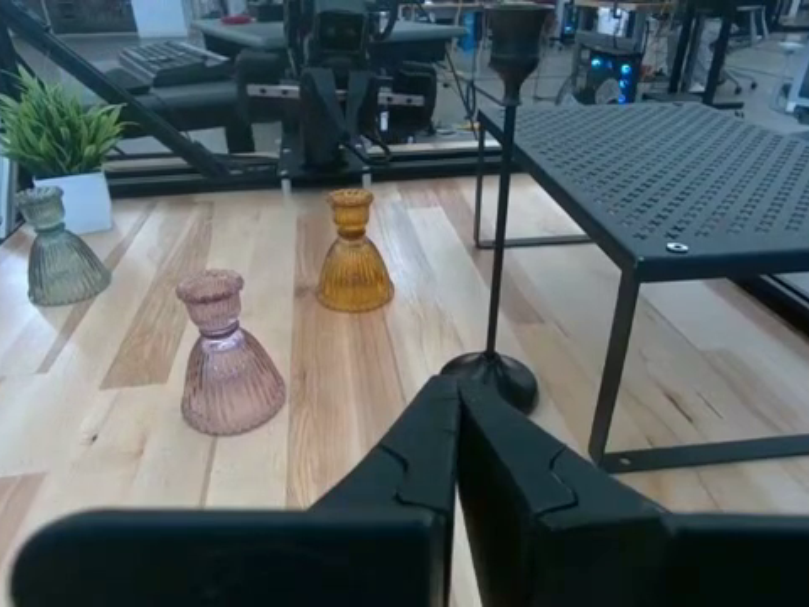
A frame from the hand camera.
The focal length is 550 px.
How distant is the tall thin black holder at <509, 59> from the gripper fingertips?
Answer: Around 20.3 cm, I'd say.
